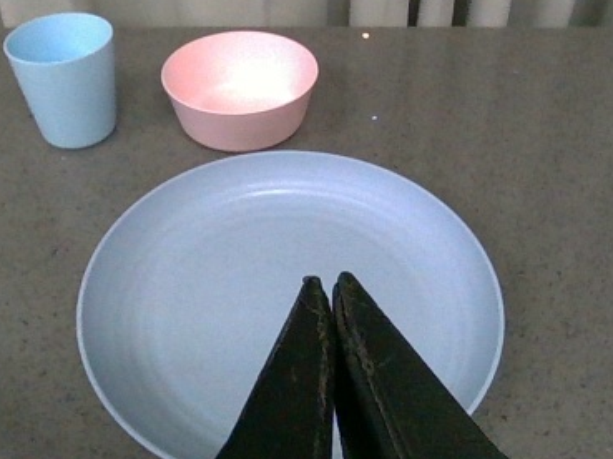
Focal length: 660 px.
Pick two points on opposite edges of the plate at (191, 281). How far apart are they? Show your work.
True size ≈ 22.0 cm
Opposite edges: (80, 347), (483, 253)
Apparent size = sqrt((483 - 80)^2 + (347 - 253)^2) = 414 px
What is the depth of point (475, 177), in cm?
47.5
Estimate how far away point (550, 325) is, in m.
0.369
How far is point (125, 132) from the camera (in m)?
0.527
